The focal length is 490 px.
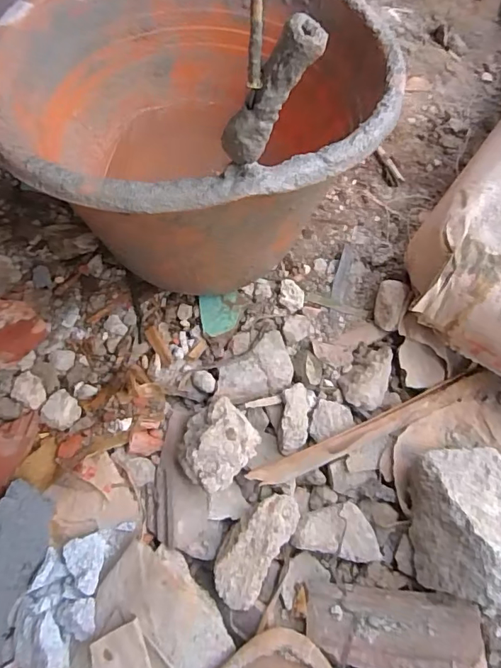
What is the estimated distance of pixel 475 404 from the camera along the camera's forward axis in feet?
1.551

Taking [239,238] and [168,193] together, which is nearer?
[168,193]

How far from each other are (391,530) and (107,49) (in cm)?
49.0

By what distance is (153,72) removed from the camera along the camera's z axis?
43.9 centimetres

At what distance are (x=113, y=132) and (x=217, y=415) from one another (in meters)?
0.284

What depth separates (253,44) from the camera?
0.687ft

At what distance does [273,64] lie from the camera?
0.216m

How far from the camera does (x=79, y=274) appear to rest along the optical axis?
1.620ft

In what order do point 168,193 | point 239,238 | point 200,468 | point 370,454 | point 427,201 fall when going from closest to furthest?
point 168,193
point 239,238
point 200,468
point 370,454
point 427,201

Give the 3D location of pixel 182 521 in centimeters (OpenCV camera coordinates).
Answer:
(-5.8, 15.7, 42.2)

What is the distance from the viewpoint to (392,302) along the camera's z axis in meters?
0.479

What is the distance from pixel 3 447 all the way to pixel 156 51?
376 mm

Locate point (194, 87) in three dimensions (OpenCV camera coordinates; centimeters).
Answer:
(-5.6, -24.7, 46.8)

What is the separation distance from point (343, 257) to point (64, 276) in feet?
0.948

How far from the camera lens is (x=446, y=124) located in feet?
1.922

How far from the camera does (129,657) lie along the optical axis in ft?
1.180

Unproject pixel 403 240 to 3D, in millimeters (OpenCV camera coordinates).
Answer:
(166, -102, 524)

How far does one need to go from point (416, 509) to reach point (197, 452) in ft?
0.650

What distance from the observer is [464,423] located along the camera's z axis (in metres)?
0.474

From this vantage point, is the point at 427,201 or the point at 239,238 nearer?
the point at 239,238

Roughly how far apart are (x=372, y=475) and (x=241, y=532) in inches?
5.13

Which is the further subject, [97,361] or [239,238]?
[97,361]

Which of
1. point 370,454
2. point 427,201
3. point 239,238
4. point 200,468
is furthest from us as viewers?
point 427,201
